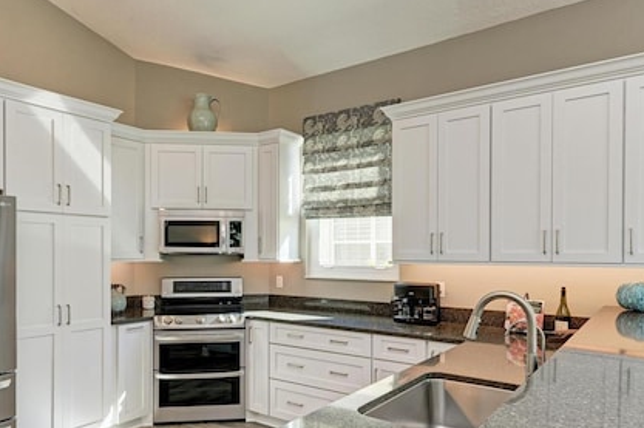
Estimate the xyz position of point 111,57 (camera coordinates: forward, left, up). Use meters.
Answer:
(4.22, 1.92, 1.41)

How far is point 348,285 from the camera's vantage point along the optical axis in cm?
410

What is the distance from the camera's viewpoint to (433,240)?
3313 millimetres

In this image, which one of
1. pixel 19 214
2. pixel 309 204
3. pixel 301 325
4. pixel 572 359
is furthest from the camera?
pixel 309 204

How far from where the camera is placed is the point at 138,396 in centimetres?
351

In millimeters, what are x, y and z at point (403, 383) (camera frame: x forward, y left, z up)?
(1823, -310, -660)

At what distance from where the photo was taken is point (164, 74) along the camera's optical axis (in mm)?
4472

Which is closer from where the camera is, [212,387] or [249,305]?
[212,387]

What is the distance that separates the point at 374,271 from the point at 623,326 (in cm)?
195

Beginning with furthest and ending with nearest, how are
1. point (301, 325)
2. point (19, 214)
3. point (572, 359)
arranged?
point (301, 325)
point (19, 214)
point (572, 359)

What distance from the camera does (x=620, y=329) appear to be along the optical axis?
2.19m

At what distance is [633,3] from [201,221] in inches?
129

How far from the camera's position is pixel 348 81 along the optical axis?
423 centimetres

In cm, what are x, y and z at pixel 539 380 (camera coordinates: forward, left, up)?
(122, -54, -42)

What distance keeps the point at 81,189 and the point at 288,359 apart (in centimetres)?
200

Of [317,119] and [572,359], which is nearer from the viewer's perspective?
[572,359]

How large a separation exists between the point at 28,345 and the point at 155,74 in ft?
8.99

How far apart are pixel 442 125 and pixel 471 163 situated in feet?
1.08

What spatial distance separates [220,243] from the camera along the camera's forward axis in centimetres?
397

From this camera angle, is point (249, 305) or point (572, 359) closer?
point (572, 359)

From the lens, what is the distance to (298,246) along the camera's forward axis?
429cm

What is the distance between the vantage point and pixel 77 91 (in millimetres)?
3905

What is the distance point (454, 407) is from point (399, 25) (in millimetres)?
2668
